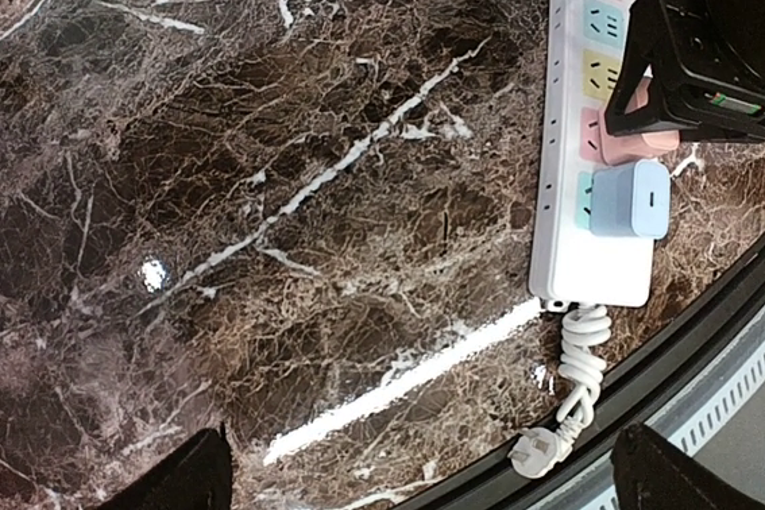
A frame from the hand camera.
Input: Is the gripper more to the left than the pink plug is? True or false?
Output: True
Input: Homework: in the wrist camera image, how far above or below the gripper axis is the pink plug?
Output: Should be 2.7 cm up.
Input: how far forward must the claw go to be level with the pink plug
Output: It's 16.6 cm.
